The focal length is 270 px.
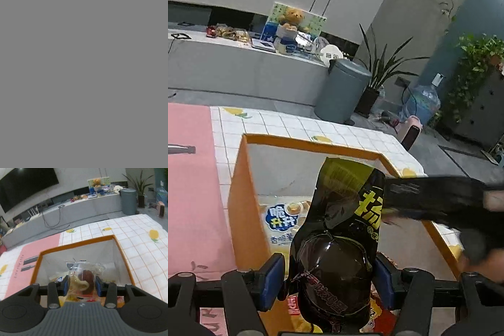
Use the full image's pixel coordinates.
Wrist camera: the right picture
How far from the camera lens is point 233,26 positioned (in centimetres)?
149.1

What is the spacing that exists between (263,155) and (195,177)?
122 mm

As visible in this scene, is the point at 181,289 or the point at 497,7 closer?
the point at 181,289

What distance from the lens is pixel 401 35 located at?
6.455 feet

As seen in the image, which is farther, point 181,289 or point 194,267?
point 194,267

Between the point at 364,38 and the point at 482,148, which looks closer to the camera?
the point at 364,38

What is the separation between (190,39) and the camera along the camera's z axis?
117.2 cm

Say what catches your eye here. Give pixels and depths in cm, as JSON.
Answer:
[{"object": "glossy black-and-yellow snack bag", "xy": [340, 232], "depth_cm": 12.8}, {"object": "orange-rimmed open box", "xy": [243, 185], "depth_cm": 26.1}, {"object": "grey bin", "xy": [344, 88], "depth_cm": 157.0}, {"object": "bench", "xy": [293, 124], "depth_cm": 60.9}]

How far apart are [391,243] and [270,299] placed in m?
0.290

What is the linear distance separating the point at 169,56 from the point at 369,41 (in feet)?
4.612

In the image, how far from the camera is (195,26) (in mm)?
1416

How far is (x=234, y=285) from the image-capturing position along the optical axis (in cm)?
8.5

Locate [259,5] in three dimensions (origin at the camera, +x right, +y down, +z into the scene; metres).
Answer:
(-0.464, -1.028, 1.422)

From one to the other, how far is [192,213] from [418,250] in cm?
29.4

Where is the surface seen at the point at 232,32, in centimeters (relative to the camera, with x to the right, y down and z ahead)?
(-62.0, -84.9, 142.5)

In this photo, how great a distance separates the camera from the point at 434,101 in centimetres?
226.2

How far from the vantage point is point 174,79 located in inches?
49.38

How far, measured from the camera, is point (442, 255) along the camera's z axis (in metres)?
0.291
